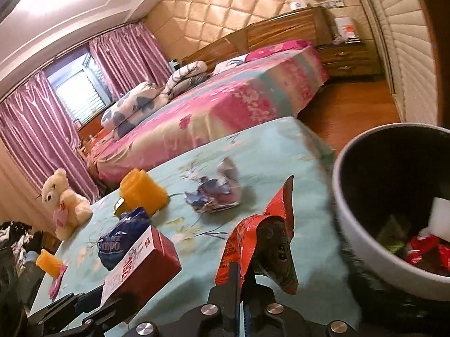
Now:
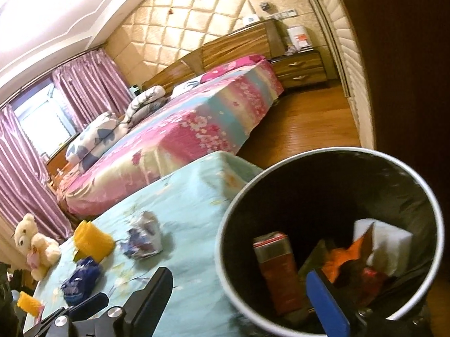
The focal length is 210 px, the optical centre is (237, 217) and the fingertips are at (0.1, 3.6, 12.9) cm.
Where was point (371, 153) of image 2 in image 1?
out of view
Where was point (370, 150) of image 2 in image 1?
out of view
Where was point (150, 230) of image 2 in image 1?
[232, 178]
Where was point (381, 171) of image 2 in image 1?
out of view
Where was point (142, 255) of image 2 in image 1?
[217, 207]
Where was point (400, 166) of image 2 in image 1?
out of view
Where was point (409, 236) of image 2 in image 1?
out of view
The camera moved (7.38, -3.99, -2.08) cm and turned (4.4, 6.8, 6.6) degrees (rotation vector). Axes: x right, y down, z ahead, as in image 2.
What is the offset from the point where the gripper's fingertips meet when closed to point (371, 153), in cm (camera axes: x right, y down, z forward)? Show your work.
Same point in image 1: out of view, so can't triangulate
Depth ~ 16.5 cm
Right of the camera ~ 12.9 cm
Down from the camera ~ -6.2 cm
From the fingertips = (right, down, depth) - fingertips = (12.9, -6.2, 16.5) - (0.1, 3.6, 12.9) = (12.8, -9.8, 3.6) cm
Is that point where the fingertips would close? no
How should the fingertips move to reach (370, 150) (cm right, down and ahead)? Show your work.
Same point in image 1: out of view, so can't triangulate
Depth ~ 16.6 cm
Right of the camera ~ 13.0 cm
Down from the camera ~ -6.5 cm
From the fingertips = (right, down, depth) - fingertips = (13.0, -6.5, 16.6) - (0.1, 3.6, 12.9) = (12.9, -10.1, 3.7) cm
Is that point where the fingertips would close? no
